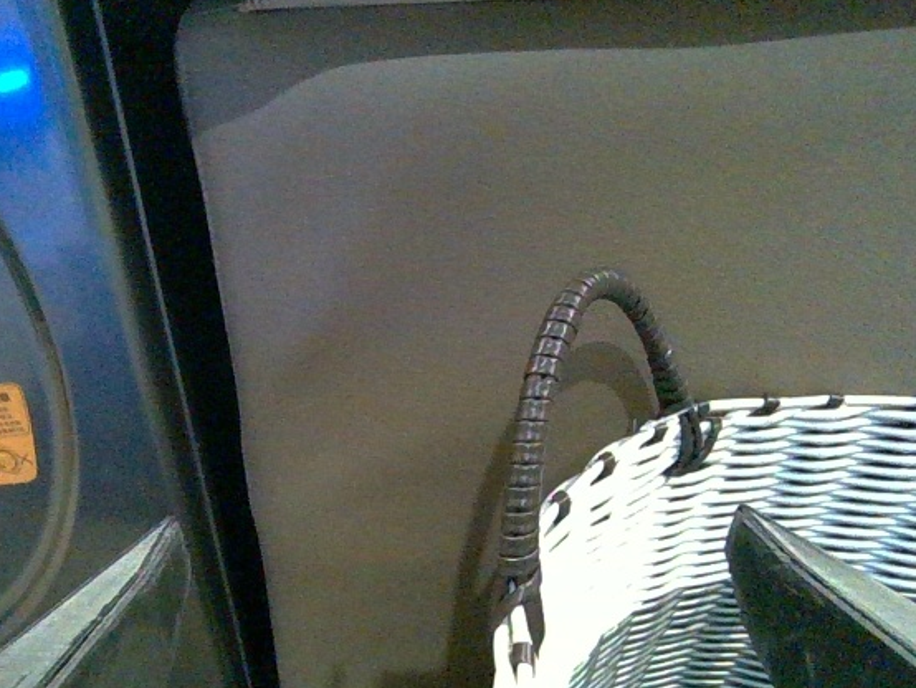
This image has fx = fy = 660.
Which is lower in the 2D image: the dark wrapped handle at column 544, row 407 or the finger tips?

The finger tips

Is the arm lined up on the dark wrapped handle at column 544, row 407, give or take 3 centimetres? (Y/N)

N

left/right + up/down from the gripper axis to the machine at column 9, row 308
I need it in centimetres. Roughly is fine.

Left: 18 centimetres / down: 5 centimetres

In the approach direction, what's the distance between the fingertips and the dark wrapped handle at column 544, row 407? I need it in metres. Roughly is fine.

0.09 metres

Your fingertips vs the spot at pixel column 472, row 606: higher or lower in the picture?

Higher

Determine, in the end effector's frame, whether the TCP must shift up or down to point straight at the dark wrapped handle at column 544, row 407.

Down

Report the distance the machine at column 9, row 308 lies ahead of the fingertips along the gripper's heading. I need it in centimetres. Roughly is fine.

19 centimetres

